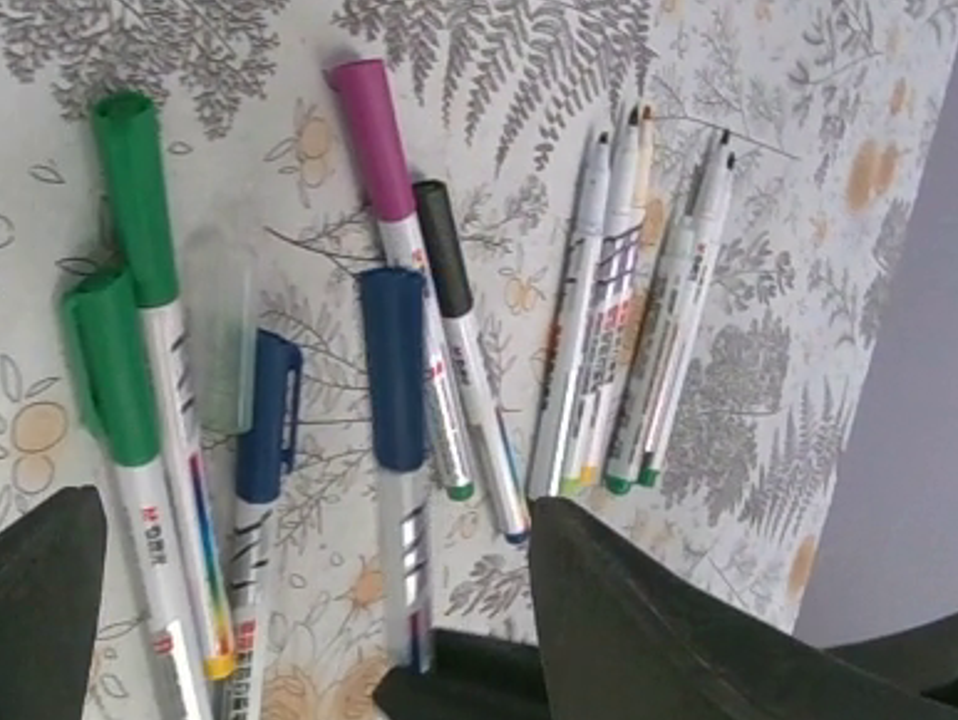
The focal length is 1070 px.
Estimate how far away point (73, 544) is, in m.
0.13
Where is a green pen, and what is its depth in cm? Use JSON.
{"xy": [110, 368], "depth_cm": 21.4}
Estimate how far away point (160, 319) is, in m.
0.22
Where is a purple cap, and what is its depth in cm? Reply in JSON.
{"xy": [358, 80], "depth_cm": 24.9}
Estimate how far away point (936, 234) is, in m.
0.67
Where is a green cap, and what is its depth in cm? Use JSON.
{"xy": [125, 117], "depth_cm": 20.2}
